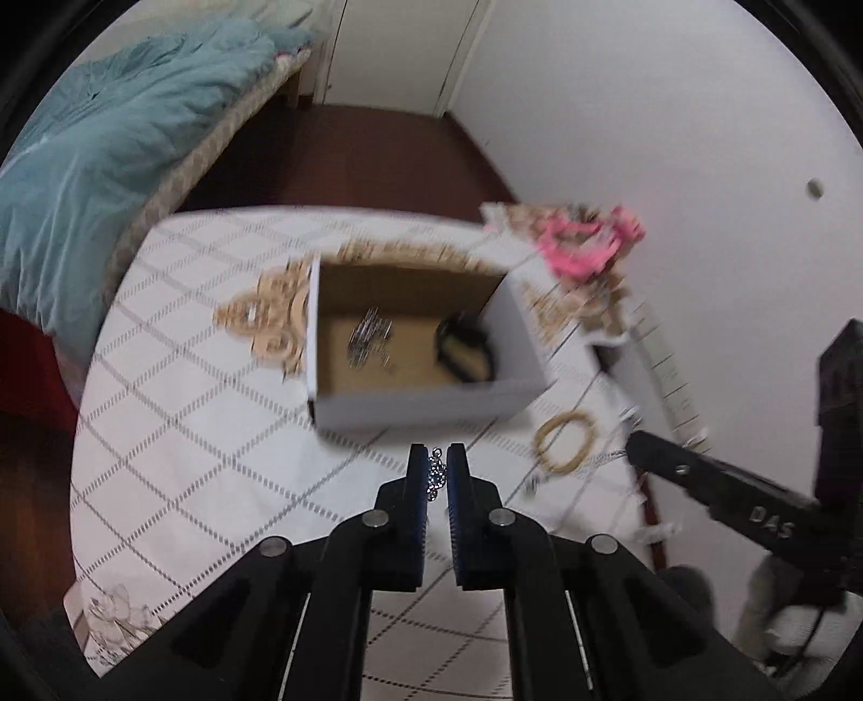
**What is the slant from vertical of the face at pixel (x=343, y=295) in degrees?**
about 5°

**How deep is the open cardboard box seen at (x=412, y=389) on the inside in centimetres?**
about 6.9 cm

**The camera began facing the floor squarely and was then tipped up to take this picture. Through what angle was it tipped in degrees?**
about 37°

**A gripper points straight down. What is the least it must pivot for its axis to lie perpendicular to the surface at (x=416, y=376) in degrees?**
about 1°

